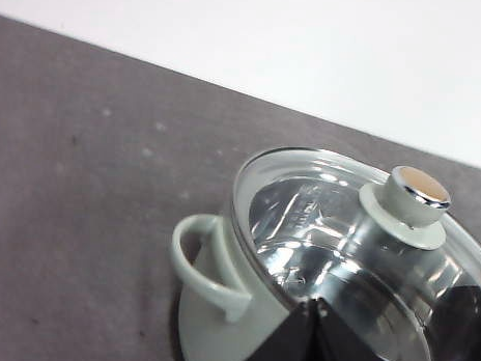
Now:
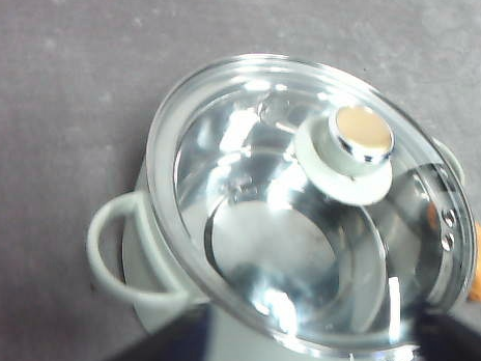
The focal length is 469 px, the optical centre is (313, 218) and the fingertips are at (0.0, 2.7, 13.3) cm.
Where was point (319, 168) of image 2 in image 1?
[383, 215]
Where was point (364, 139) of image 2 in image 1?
[425, 190]
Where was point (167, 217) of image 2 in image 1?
[243, 230]
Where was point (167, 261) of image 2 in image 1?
[237, 266]
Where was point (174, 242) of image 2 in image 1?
[248, 246]
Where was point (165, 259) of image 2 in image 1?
[235, 265]
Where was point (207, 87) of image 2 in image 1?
[286, 165]
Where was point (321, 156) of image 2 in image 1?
[386, 207]
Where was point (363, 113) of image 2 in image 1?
[423, 176]
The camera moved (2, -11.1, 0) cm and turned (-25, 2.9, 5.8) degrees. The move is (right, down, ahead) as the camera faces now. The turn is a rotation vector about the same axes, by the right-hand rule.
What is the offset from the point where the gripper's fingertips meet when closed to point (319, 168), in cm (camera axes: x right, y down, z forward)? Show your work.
In image 1: (383, 215)
Lens distortion: small
Corrected for the turn = (383, 215) rotated by (25, -2.9, -5.8) degrees = (353, -10)
Shift in y = -10 - 168 = -178 px
Pixels from centre = -10 - 218 = -228 px
Depth = (focal length × move down - pixels from centre × move ahead) / shift = (469 × (-11.1) - (-228) × 0) / (-178) = (-5205.9 - 0) / (-178) = -5205.9 / (-178) = 29.2 cm
Right of the camera = (x - centre x) × depth / focal length = (319 - 313) × 29.2 / 469 = 0.4 cm
Down from the camera = (y - centre y) × depth / focal length = (168 - 218) × 29.2 / 469 = -3.1 cm
Offset = (right, down, depth) - fingertips = (0.4, -3.1, 29.2) - (0.0, 2.7, 13.3) = (0.4, -5.8, 15.9) cm
Between the fingers? no
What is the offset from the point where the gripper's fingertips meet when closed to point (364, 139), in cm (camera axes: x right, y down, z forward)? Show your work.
In image 1: (425, 190)
Lens distortion: small
Corrected for the turn = (425, 190) rotated by (25, -2.9, -5.8) degrees = (398, -46)
Shift in y = -46 - 139 = -185 px
Pixels from centre = -46 - 218 = -264 px
Depth = (focal length × move down - pixels from centre × move ahead) / shift = (469 × (-11.1) - (-264) × 0) / (-185) = (-5205.9 - 0) / (-185) = -5205.9 / (-185) = 28.1 cm
Right of the camera = (x - centre x) × depth / focal length = (364 - 313) × 28.1 / 469 = 3.1 cm
Down from the camera = (y - centre y) × depth / focal length = (139 - 218) × 28.1 / 469 = -4.7 cm
Offset = (right, down, depth) - fingertips = (3.1, -4.7, 28.1) - (0.0, 2.7, 13.3) = (3.1, -7.4, 14.8) cm
Between the fingers? no
